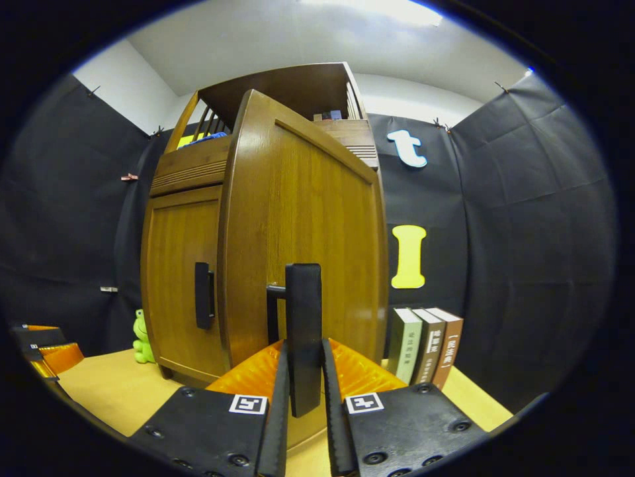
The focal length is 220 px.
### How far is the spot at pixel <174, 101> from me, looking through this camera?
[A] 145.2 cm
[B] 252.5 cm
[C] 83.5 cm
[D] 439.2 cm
A

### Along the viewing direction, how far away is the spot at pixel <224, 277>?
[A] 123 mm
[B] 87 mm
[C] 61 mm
A

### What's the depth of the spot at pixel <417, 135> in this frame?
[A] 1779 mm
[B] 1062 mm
B

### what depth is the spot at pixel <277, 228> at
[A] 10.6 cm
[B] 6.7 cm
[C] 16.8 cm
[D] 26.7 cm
C

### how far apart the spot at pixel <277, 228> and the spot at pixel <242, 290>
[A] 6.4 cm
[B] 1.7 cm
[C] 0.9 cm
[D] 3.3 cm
A

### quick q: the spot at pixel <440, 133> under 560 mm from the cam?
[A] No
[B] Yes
A

